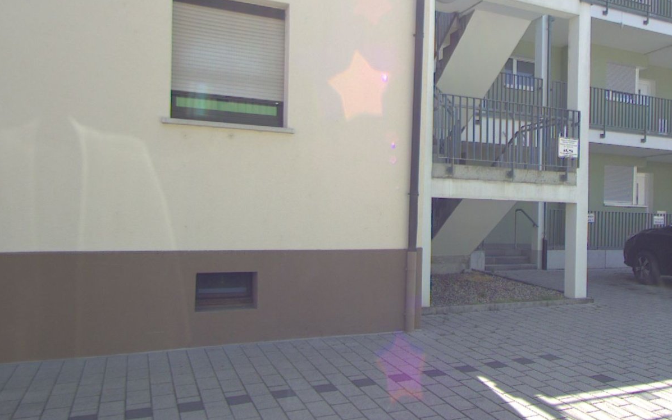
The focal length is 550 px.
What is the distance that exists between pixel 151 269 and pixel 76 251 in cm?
68

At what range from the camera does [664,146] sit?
1499cm

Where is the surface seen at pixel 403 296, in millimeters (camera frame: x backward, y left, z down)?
(-6657, -828, 1006)

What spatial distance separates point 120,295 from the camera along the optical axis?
223 inches

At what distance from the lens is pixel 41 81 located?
18.1 feet

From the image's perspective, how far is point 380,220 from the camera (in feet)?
21.7

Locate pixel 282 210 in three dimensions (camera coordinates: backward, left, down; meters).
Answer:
(-6.23, 0.57, 0.00)

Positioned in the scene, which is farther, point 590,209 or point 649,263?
point 590,209

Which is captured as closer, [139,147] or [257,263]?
[139,147]

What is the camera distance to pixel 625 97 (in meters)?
15.7

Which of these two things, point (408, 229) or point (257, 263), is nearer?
point (257, 263)

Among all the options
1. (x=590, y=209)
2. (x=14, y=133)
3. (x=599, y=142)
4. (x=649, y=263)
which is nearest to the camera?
(x=14, y=133)

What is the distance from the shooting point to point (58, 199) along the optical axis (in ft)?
18.2

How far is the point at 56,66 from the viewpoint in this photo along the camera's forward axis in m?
5.51

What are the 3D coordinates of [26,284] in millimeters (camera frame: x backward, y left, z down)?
(-5447, 2811, 656)

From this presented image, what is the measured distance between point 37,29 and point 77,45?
1.11ft

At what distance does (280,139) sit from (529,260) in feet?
28.0

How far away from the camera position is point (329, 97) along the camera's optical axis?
6.36m

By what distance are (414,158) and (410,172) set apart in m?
0.19

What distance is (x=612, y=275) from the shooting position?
427 inches

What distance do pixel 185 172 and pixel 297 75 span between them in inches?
62.0

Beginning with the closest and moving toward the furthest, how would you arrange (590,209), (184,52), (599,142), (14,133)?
(14,133) → (184,52) → (590,209) → (599,142)

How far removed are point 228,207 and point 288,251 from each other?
2.61 ft
